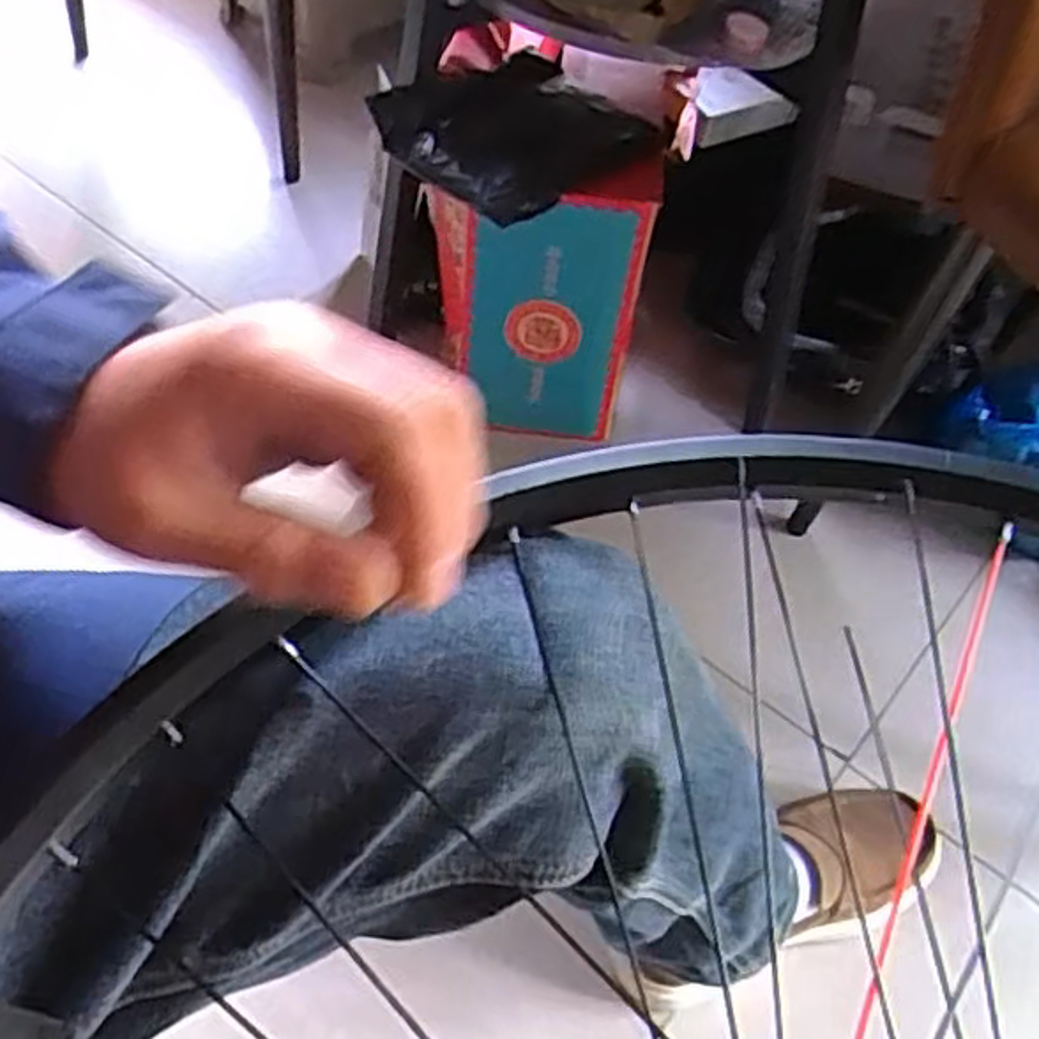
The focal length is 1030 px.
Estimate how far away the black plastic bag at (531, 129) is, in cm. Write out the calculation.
Opposite edges: (366, 100), (663, 143)
Actual size ≈ 26.4 cm
Size in the image = √((663 − 366)² + (143 − 100)²) = 300 px
Depth = focal length × actual size / size in the image = 1030 × 26.4 / 300 = 90.6 cm
